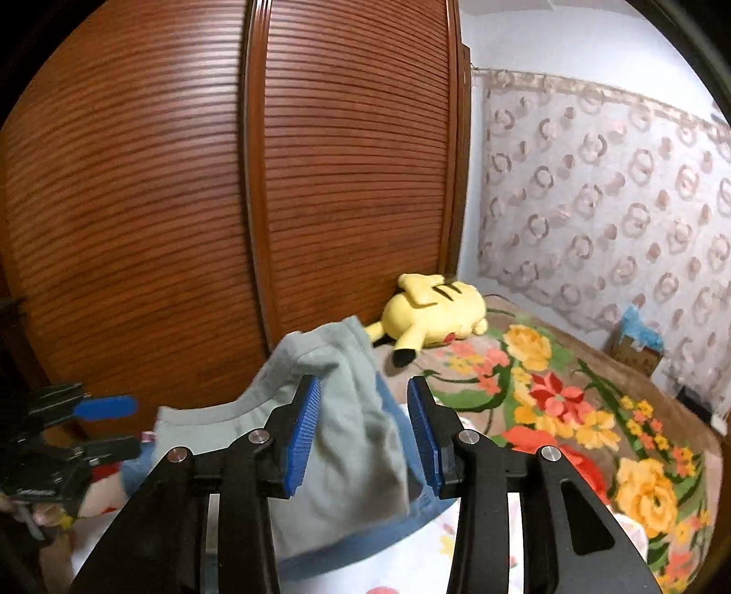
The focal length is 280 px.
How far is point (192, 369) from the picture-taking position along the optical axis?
634mm

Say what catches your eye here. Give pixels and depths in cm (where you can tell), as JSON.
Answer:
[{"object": "small box", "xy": [638, 347]}, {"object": "floral blanket", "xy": [570, 411], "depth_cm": 65.6}]

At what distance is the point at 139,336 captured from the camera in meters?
0.515

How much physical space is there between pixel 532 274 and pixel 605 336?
2.092 ft

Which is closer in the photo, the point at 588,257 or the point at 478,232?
the point at 588,257

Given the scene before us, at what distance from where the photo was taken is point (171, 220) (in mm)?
481

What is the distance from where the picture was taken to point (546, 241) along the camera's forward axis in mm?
1527

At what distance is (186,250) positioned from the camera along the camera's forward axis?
0.529 metres

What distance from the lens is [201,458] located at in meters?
0.072

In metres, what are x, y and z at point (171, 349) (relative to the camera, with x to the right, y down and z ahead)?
(-0.443, 0.085, 0.581)

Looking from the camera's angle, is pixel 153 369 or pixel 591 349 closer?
pixel 153 369

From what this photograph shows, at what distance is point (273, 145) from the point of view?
1.752ft

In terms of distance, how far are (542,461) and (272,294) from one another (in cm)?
68.9

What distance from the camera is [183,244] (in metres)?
0.520

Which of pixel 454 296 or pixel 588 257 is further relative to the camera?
pixel 588 257

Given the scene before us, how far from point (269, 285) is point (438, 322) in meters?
0.478

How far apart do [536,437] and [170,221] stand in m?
0.953

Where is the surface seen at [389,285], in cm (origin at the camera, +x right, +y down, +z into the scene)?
(8.7, -8.9, 95.4)
